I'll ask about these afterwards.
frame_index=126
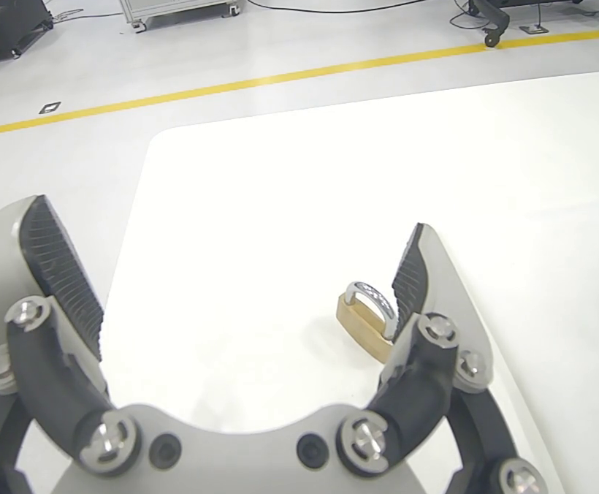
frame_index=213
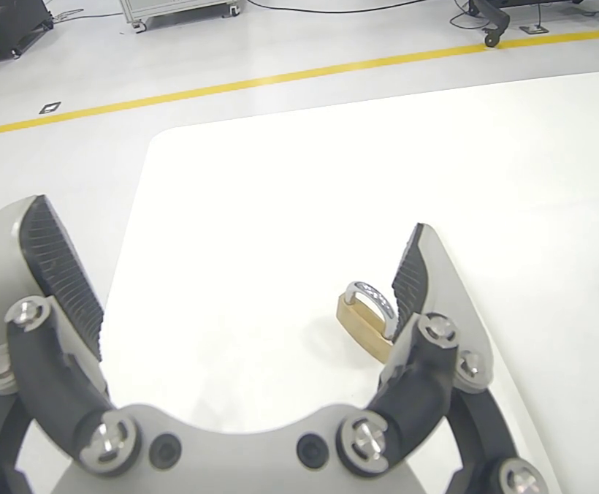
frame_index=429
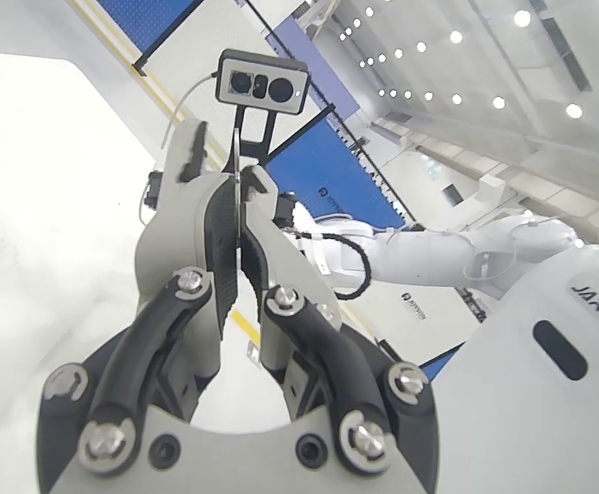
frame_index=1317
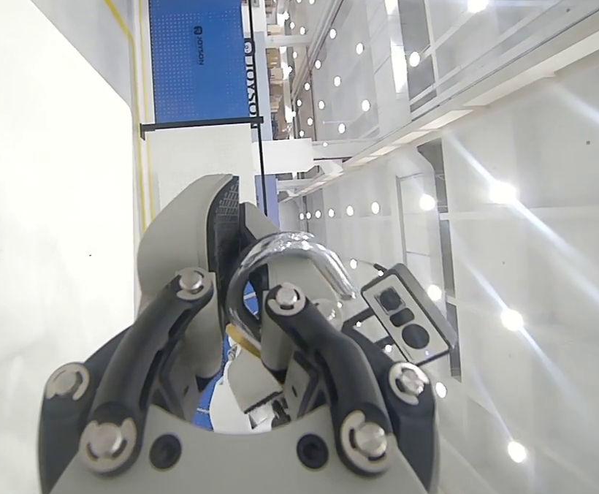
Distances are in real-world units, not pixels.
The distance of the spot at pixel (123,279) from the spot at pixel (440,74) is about 7.10 m.
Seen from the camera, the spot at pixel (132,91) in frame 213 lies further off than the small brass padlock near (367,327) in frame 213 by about 1.78 m.
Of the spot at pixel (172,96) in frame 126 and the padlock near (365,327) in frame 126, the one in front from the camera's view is the padlock near (365,327) in frame 126.
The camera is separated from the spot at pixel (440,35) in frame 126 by 2.09 m.
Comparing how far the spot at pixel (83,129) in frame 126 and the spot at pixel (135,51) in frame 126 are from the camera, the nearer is the spot at pixel (83,129) in frame 126.
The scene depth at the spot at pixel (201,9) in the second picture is 2.88 m.
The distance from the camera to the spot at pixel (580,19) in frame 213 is 2.07 m.
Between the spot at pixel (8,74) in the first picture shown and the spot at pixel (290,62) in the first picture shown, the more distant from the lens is the spot at pixel (8,74) in the first picture shown.
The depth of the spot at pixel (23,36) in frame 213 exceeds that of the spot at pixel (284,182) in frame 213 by 2.38 m.
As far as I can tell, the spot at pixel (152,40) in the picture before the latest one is 2.75 m from the camera.
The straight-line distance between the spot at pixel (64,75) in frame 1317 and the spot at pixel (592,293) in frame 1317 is 7.69 m.
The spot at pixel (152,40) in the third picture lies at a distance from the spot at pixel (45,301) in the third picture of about 3.20 m.
